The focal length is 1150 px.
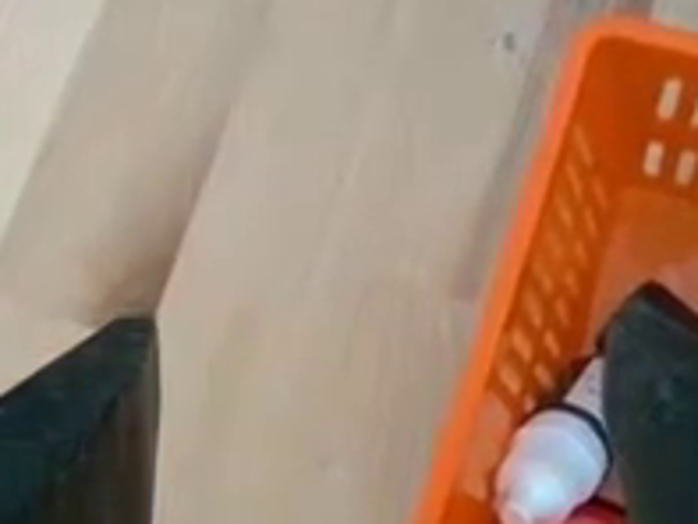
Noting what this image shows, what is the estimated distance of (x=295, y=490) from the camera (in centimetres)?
26.1

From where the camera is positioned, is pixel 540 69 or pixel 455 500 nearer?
pixel 455 500

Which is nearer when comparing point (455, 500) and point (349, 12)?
point (455, 500)

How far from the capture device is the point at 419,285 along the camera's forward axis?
0.271 m

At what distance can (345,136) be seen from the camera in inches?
11.16

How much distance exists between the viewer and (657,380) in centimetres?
9.6

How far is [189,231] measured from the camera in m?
0.283

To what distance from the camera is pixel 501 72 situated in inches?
11.11

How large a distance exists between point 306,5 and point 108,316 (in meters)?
0.096

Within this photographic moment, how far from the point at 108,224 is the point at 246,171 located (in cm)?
3.8

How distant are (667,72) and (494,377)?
68 millimetres

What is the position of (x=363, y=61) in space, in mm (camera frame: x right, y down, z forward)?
(3, -51, 289)

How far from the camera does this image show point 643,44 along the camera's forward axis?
0.713 ft

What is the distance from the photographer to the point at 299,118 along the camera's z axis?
0.287 m

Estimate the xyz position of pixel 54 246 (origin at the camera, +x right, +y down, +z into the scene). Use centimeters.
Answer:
(-7.5, -0.4, 28.7)

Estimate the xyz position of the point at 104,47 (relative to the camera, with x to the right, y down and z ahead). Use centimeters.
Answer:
(-6.6, -5.8, 30.1)

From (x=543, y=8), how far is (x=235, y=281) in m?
0.103

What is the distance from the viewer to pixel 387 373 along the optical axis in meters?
0.266

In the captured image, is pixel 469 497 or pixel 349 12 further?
pixel 349 12

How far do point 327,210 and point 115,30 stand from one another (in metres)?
0.080
